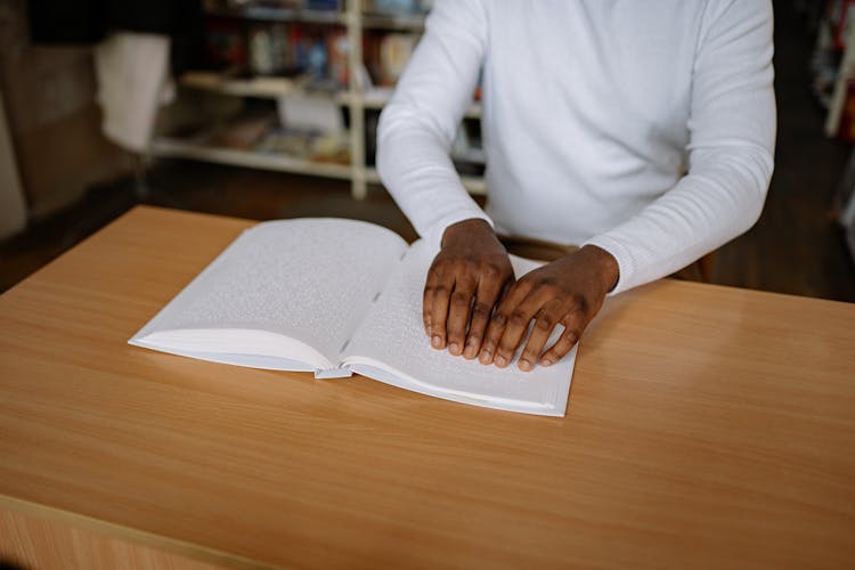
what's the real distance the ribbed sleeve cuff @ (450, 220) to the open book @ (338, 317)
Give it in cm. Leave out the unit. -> 23.5
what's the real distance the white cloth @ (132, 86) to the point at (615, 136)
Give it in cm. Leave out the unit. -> 172.3
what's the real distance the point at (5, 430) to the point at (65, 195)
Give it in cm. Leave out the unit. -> 226.1
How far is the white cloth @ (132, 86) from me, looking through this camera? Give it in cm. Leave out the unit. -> 303.2
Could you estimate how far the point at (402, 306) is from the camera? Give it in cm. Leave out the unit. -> 132.3
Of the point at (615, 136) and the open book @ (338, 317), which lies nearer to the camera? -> open book @ (338, 317)
